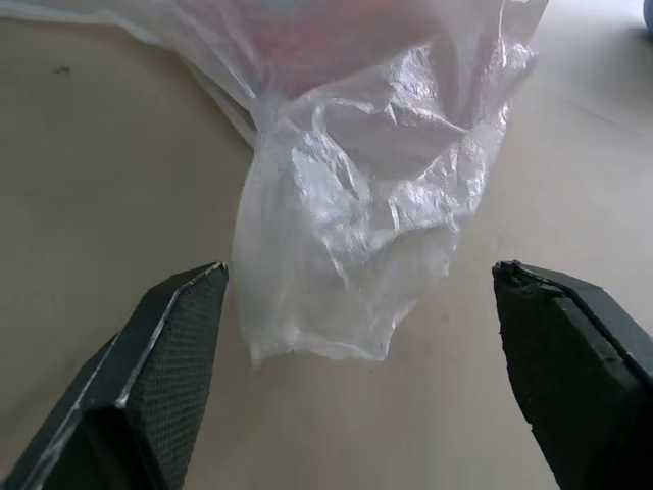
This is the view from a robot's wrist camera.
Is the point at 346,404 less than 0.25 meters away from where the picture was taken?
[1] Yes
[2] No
1
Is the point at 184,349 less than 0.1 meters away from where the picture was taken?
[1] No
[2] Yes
2
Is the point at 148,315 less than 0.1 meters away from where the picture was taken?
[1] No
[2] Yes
2
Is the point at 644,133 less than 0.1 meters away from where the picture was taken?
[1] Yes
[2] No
2
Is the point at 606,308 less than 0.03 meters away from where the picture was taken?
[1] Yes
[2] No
2
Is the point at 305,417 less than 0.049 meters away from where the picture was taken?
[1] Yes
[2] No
2
